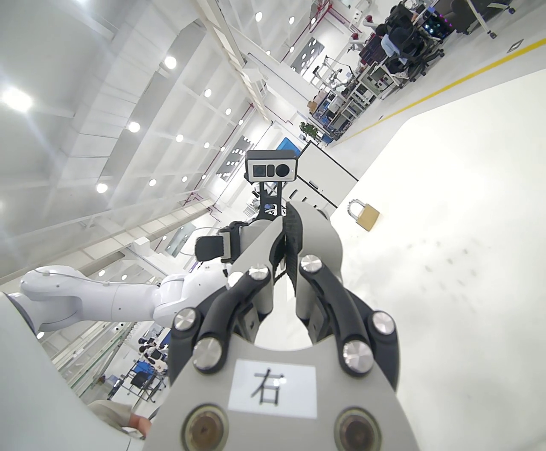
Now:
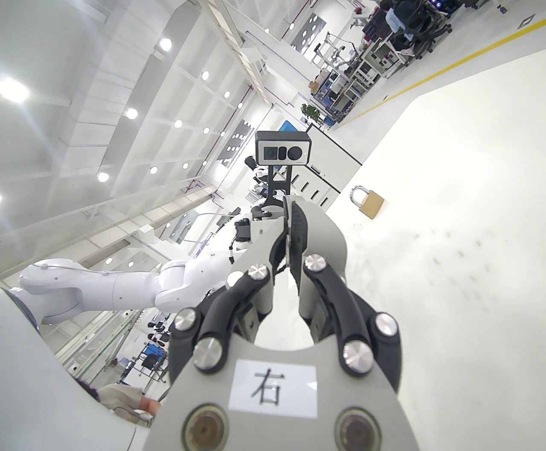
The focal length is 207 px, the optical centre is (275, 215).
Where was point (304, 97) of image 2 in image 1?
[303, 116]
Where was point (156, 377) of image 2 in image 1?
[145, 396]
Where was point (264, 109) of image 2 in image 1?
[264, 126]
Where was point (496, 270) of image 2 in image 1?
[483, 275]
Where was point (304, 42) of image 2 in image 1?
[303, 64]
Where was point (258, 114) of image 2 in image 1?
[258, 131]
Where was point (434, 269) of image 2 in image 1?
[427, 276]
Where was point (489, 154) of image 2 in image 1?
[475, 169]
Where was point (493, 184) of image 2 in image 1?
[480, 197]
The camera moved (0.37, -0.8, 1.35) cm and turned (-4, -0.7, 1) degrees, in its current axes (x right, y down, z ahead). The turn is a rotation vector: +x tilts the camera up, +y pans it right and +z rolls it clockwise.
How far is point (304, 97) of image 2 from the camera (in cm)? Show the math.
Same point in image 1: (303, 116)
Lens distortion: small
Without the rotation = (303, 116) rotated by (4, 0.7, -1) degrees = (305, 97)
Disparity in x = 305 - 304 = 1 px, too small to triangulate
Estimated depth ≈ 637.9 cm
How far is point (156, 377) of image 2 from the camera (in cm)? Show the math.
Same point in image 1: (145, 396)
Lens distortion: too large to triangulate
Estimated depth ≈ 371.4 cm
